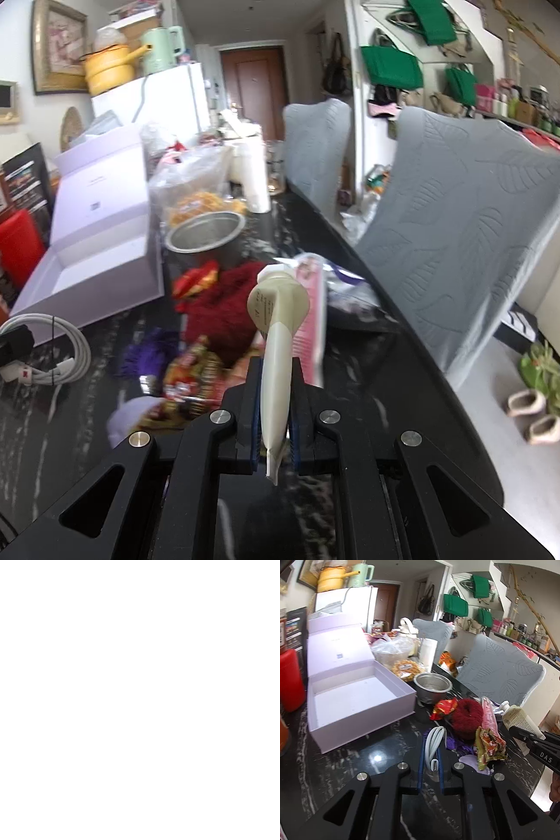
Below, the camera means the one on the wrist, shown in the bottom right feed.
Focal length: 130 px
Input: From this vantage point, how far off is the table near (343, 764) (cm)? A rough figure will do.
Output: Approx. 17 cm.
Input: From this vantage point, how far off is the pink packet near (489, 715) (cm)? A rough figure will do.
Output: Approx. 27 cm.
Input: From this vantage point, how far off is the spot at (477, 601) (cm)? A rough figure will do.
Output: Approx. 179 cm.
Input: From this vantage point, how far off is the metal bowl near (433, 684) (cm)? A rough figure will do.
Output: Approx. 38 cm.
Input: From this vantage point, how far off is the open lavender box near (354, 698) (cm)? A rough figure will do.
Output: Approx. 31 cm.
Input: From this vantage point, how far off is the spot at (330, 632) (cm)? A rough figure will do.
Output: Approx. 36 cm.
